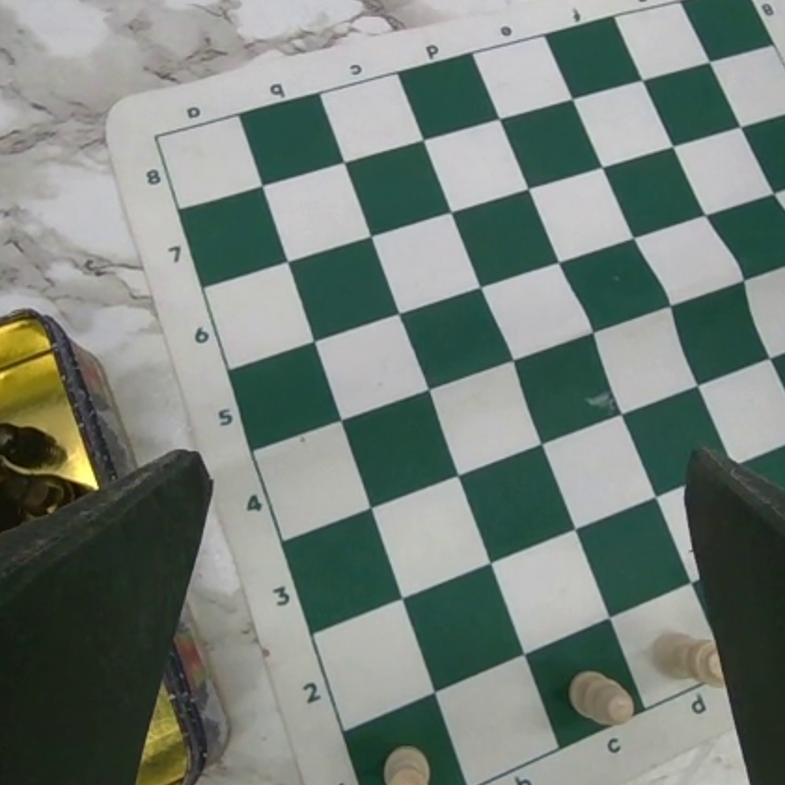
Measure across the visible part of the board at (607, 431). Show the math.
True span ~ 33.0 cm
Opposite edges: (476, 20), (706, 739)
Span in the image = sqrt((706 - 476)**2 + (739 - 20)**2) = 755 px
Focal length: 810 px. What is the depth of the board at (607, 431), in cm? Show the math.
Distance = focal length * true span / span in the image = 810 * 33.0 / 755 = 35.4 cm
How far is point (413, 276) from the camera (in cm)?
34.6
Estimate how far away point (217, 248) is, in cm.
34.0
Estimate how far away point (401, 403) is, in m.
0.332
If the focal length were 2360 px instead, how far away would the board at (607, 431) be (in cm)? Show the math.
Distance = focal length * true span / span in the image = 2360 * 33.0 / 755 = 103.2 cm
